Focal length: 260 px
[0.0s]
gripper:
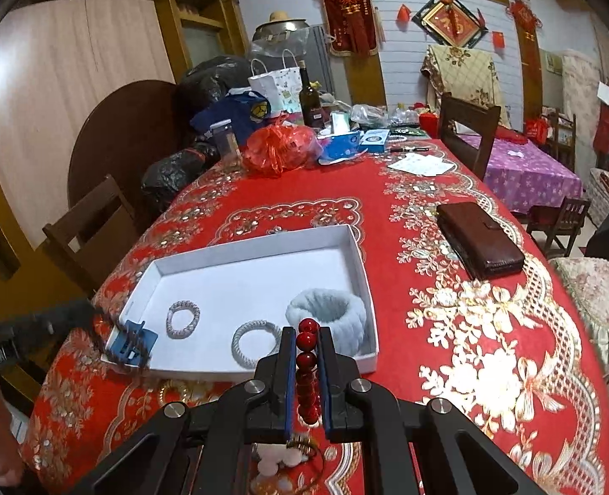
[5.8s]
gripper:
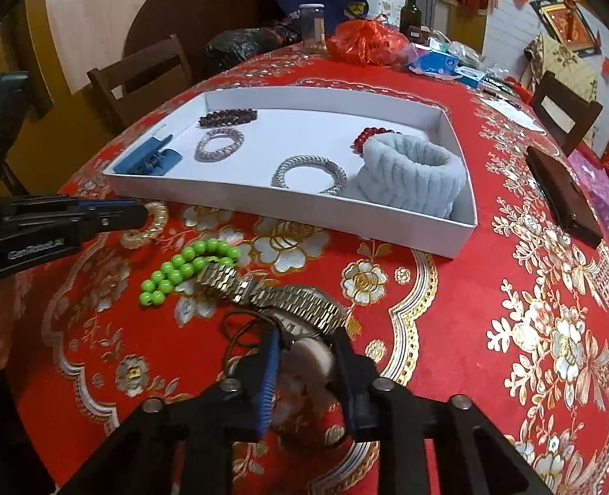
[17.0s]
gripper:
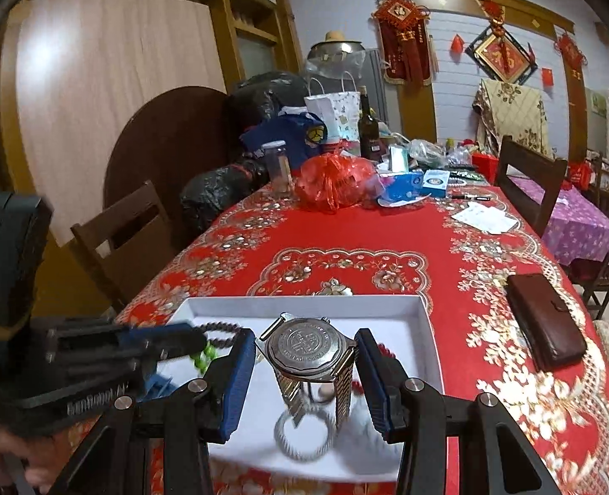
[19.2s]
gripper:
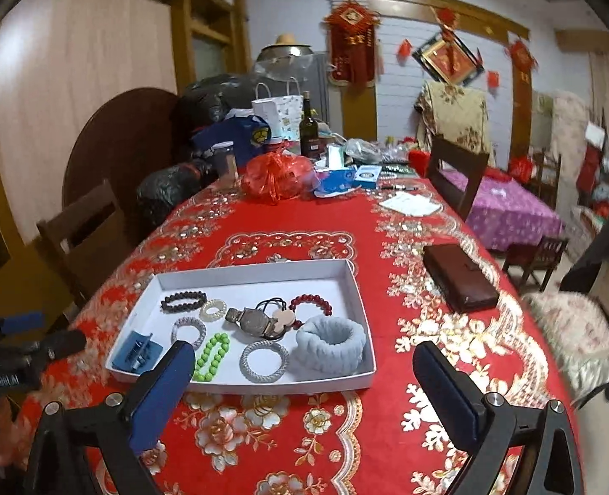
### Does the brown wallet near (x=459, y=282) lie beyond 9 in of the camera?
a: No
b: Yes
b

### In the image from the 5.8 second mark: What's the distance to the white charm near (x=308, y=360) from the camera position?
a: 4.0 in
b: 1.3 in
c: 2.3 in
a

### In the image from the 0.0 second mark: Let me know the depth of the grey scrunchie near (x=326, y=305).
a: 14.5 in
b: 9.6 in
b

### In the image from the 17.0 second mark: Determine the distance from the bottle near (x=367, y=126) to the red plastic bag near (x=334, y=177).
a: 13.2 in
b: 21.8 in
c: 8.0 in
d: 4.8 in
a

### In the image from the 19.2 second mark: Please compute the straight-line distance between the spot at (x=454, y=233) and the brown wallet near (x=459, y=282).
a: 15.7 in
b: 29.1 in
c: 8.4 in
c

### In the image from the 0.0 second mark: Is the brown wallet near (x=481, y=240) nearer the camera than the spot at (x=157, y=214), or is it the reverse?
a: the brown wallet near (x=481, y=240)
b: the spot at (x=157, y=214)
a

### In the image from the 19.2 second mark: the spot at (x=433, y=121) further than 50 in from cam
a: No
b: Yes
b

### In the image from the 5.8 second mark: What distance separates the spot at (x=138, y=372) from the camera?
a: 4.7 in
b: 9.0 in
a

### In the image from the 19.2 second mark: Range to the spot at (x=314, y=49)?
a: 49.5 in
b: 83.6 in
b

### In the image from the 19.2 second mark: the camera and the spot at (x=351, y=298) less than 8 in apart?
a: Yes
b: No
b

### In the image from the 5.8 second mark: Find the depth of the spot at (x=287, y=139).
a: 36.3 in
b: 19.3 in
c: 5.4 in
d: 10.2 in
d

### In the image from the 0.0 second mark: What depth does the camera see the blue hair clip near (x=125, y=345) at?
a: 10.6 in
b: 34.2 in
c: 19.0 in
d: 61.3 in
a

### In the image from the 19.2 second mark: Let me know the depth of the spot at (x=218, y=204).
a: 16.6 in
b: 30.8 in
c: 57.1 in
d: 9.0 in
b

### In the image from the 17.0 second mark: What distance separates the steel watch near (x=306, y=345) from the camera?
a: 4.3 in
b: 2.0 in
a

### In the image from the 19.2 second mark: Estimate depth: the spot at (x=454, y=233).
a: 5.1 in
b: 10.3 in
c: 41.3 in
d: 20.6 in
d

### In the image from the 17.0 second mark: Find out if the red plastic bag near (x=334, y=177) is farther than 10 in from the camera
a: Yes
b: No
a

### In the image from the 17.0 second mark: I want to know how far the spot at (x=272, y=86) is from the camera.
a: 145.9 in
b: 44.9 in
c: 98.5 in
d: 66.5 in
b

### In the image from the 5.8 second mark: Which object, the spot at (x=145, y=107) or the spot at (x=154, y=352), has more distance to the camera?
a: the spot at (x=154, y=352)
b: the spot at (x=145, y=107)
b

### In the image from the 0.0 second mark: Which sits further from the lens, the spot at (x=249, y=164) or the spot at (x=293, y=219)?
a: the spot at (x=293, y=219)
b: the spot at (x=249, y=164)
b

